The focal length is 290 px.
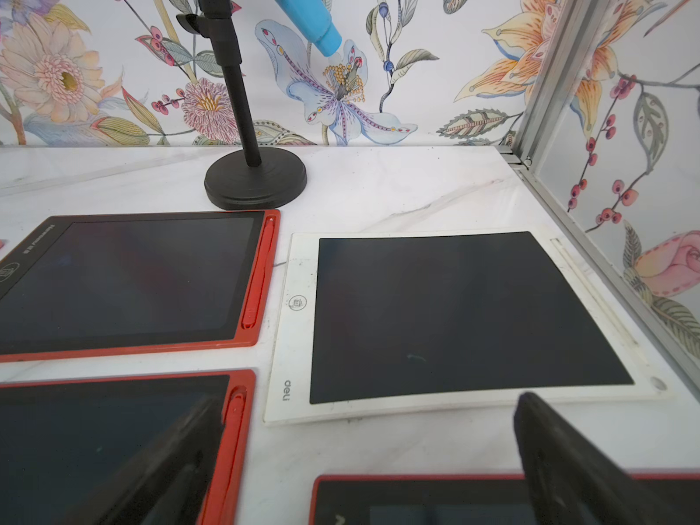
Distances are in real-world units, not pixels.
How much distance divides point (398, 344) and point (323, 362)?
0.053 meters

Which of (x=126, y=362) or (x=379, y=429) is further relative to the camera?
(x=126, y=362)

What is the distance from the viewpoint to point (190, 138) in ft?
1.465

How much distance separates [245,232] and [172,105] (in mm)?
266

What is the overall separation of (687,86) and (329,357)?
0.387 m

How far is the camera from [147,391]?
0.185 metres

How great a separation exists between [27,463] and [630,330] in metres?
0.379

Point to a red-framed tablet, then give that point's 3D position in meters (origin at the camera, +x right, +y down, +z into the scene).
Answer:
(453, 500), at (0.052, 0.110, 0.147)

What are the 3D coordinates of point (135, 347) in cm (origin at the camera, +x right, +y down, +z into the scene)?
(-14.2, 5.2, 20.5)

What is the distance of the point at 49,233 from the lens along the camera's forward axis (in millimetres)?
283

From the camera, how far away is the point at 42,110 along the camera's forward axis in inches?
16.55

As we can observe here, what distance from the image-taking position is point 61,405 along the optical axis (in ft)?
0.592

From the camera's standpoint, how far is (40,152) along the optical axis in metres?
0.396

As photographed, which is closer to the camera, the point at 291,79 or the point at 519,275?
the point at 519,275

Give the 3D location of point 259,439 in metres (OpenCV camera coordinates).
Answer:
(-0.049, 0.091, 0.168)

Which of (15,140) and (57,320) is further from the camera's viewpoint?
(15,140)

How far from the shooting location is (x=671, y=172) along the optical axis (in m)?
0.262

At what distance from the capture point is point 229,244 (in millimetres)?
273
